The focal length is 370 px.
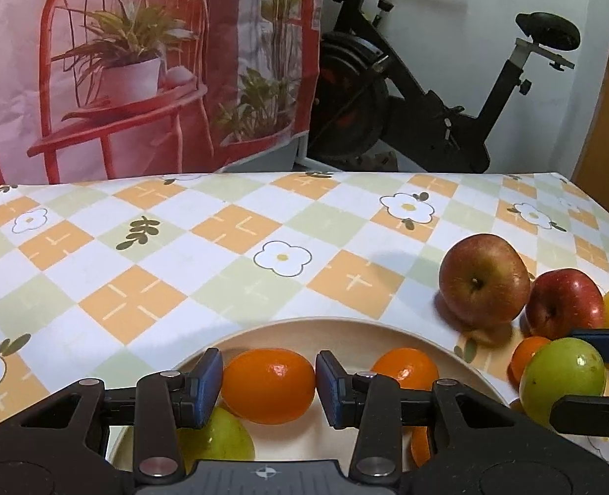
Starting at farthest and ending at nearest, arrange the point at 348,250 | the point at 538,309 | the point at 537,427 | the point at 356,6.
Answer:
1. the point at 356,6
2. the point at 348,250
3. the point at 538,309
4. the point at 537,427

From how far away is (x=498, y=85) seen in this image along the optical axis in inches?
37.64

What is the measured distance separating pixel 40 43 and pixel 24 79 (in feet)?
0.22

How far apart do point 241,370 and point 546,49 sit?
124.5cm

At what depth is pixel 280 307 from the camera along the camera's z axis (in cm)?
23.5

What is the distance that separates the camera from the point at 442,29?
46.42 inches

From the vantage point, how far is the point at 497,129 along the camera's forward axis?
4.158ft

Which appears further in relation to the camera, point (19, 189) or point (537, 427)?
point (19, 189)

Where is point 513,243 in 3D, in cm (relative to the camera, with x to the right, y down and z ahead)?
(21.4, -0.7, 33.3)

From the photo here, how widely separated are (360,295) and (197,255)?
123mm

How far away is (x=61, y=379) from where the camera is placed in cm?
16.6

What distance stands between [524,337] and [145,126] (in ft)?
2.50

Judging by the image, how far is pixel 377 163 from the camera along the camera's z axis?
1.42 m

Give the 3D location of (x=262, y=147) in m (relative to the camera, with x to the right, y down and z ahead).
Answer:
(-0.127, -0.310, 1.107)

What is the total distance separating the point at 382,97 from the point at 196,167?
70.3 centimetres

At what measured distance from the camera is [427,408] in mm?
92

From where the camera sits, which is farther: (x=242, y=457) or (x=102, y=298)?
(x=102, y=298)

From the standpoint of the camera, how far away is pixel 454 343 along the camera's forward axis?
0.22 metres

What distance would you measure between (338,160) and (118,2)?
101.3 cm

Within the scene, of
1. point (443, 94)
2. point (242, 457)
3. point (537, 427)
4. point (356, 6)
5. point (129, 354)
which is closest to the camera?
point (537, 427)

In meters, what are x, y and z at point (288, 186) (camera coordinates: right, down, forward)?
(-0.016, -0.061, 0.368)

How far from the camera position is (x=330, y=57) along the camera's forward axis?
3.924 feet
